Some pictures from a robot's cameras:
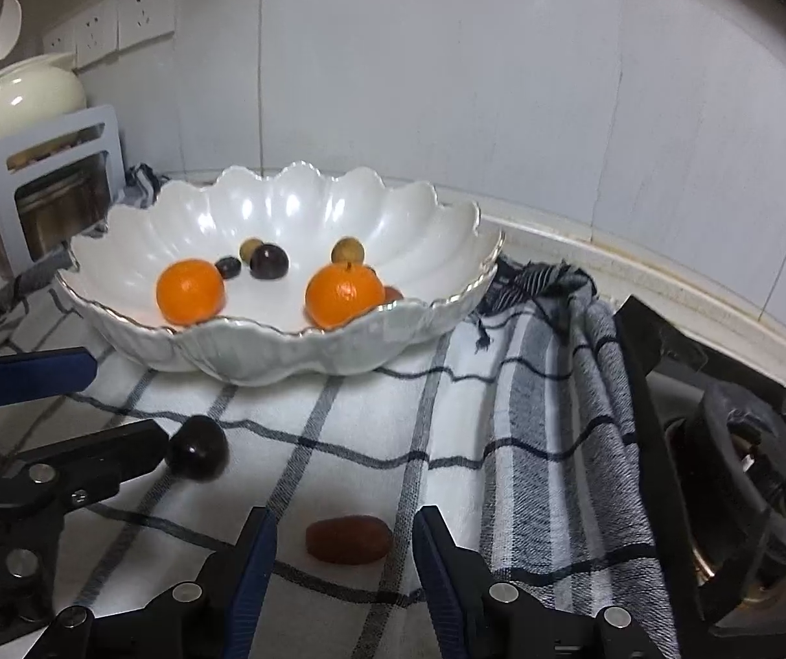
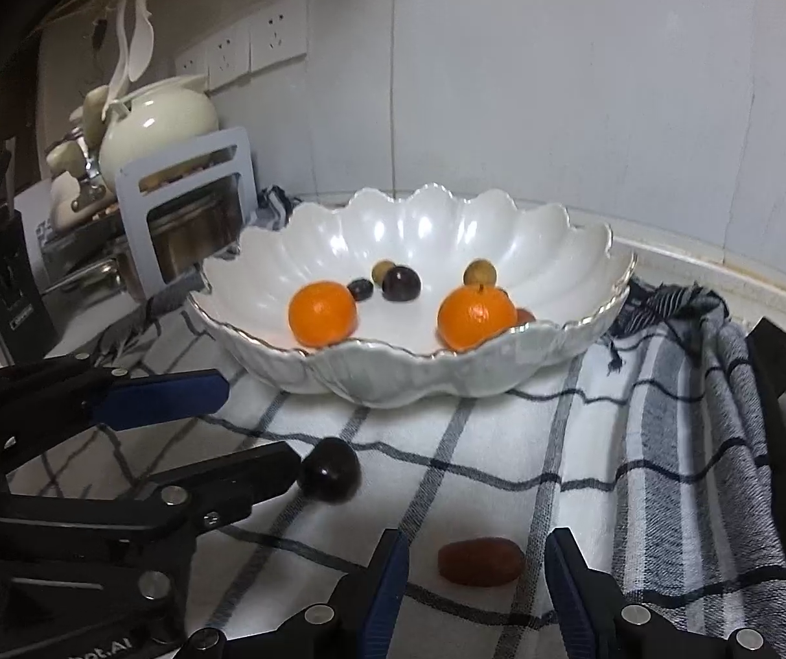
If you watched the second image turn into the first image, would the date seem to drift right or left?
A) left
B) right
A
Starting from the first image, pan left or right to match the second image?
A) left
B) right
A
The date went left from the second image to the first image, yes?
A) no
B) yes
B
